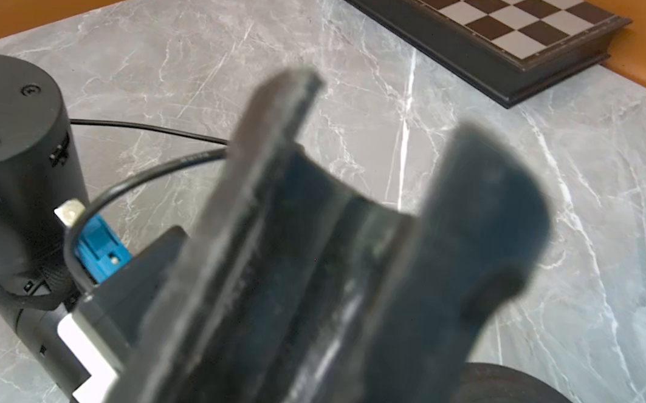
**Question:** Which is the closer of the two, the chessboard at (478, 1) or pixel (634, 285)? Format: JSON
**Answer:** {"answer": "pixel (634, 285)"}

**Question:** Which is the closer of the two, pixel (282, 18) or pixel (499, 127)? Format: JSON
**Answer:** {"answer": "pixel (499, 127)"}

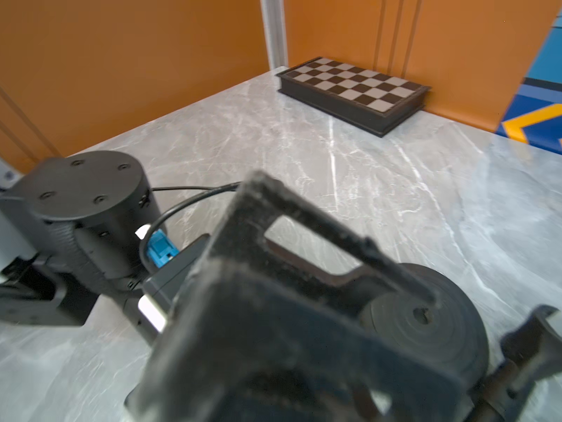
**Question:** Which is the closer of the two, pixel (120, 166) or the chessboard at (353, 90)? Format: JSON
**Answer:** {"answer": "pixel (120, 166)"}

**Question:** Which is the closer of the two, pixel (91, 405) or pixel (393, 138)? Format: JSON
**Answer:** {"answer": "pixel (91, 405)"}

